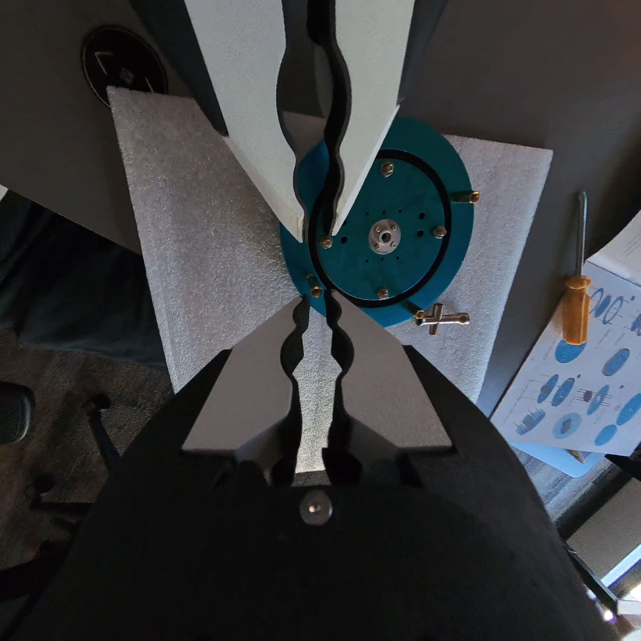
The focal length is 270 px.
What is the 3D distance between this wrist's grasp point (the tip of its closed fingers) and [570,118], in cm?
23.2

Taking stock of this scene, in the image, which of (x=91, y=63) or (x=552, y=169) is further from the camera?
(x=552, y=169)

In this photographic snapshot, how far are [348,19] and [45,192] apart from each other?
16.0 cm

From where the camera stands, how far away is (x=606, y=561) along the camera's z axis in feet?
6.591

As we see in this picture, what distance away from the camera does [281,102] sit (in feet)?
0.485

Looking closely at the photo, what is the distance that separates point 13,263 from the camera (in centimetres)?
23.3

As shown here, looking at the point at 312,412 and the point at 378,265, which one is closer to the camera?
the point at 378,265

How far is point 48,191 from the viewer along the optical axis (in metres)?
0.136

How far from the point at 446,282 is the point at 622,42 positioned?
0.678 ft

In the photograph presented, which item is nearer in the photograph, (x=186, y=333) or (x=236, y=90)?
(x=236, y=90)

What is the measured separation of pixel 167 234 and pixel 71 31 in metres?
0.089

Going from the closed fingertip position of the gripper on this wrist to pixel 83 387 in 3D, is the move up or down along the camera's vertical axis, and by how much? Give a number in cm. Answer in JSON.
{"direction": "down", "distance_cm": 23.0}

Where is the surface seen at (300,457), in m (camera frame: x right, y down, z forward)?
(-0.019, 0.130, 0.255)

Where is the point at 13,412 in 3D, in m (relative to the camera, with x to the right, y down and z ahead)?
(-0.299, 0.089, 0.262)

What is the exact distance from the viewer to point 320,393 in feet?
0.747

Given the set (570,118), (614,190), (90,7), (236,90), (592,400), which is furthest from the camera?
(592,400)

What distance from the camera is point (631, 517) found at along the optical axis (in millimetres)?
2017

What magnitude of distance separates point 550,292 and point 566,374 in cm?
11.6

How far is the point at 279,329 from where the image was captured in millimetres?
105

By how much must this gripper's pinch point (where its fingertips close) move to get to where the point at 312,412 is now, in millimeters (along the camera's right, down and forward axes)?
(-5, 94, 82)

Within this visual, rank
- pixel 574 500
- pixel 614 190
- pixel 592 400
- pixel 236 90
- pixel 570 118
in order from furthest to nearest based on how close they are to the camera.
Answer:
pixel 574 500 → pixel 592 400 → pixel 614 190 → pixel 570 118 → pixel 236 90

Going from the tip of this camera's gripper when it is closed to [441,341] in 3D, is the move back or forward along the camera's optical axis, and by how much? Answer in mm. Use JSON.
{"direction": "forward", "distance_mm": 86}

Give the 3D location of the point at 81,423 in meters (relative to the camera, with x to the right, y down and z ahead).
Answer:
(-0.807, 0.346, 0.907)

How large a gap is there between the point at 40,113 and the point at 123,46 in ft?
0.163

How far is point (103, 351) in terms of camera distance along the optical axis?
0.979ft

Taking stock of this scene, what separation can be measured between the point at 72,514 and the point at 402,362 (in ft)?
4.179

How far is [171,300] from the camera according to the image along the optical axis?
0.169 meters
